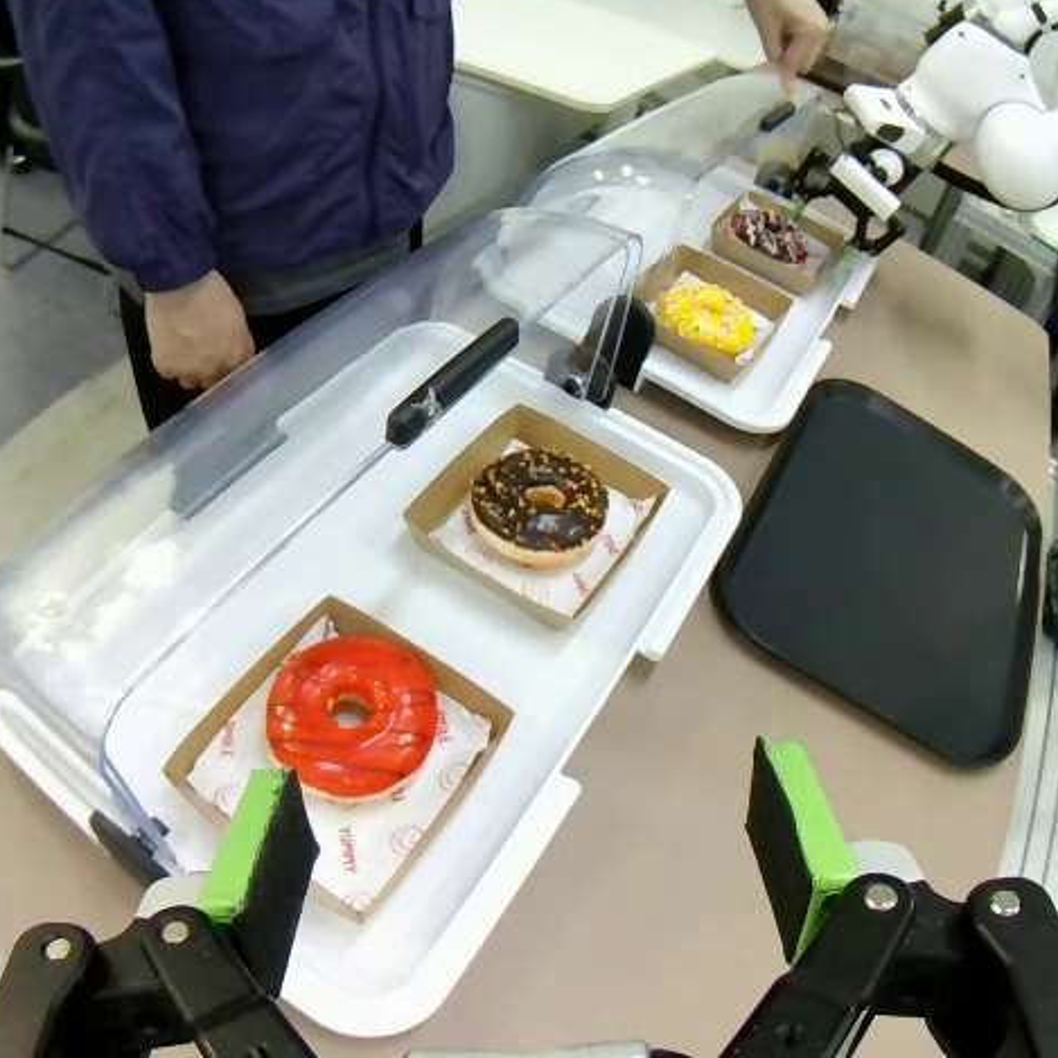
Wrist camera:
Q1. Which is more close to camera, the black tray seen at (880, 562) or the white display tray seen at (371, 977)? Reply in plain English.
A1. The white display tray is in front.

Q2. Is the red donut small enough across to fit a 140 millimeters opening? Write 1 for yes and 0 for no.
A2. 1

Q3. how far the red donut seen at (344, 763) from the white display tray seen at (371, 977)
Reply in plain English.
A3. My estimate is 111 millimeters.

